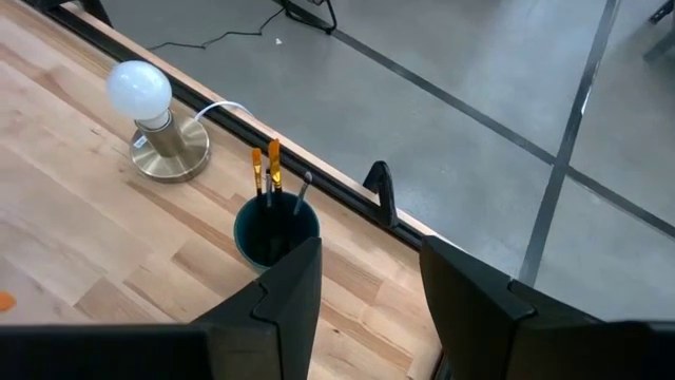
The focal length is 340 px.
gripper tip distance to the dark green cup - 27 centimetres
